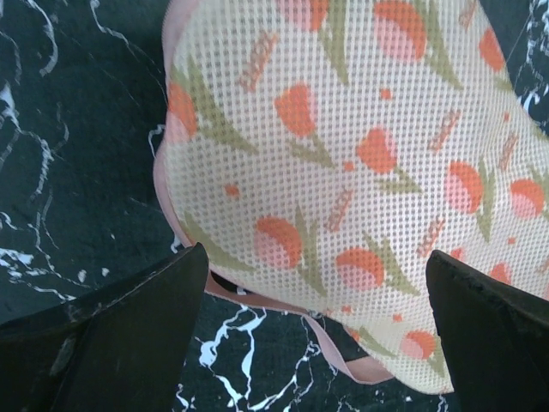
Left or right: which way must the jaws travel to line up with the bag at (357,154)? Right.
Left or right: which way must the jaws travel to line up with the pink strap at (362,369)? Right.
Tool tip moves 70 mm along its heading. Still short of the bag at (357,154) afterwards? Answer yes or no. No.
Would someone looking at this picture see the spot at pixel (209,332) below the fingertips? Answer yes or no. Yes.
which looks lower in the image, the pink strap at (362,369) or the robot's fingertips The pink strap at (362,369).
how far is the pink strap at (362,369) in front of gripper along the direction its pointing 0.005 m.
